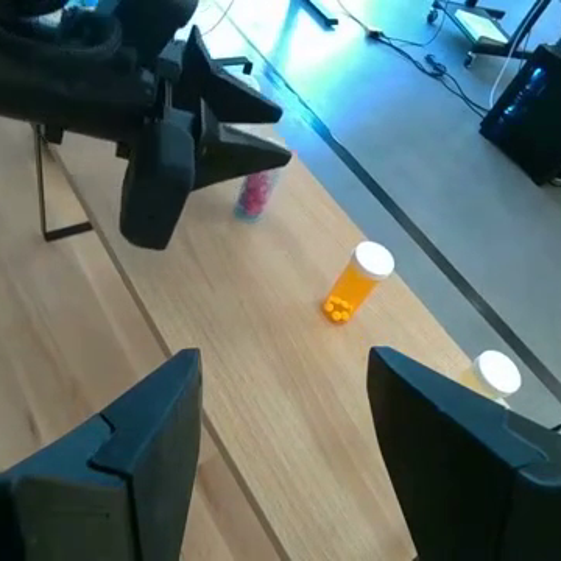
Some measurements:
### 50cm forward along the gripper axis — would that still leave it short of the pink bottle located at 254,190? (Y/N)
N.

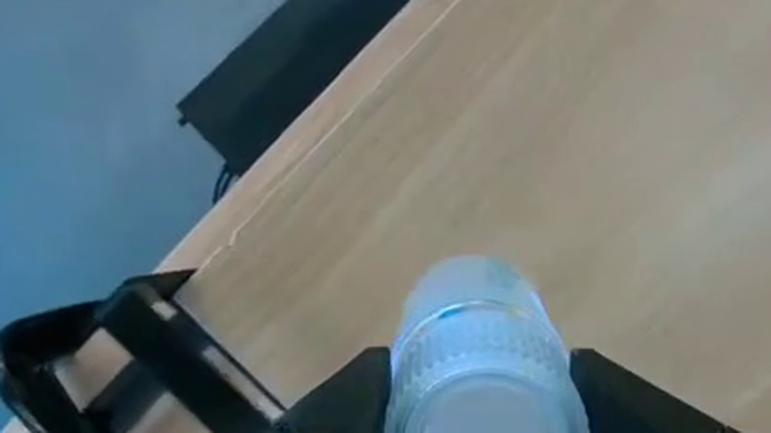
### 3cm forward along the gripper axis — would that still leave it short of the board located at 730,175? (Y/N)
Y.

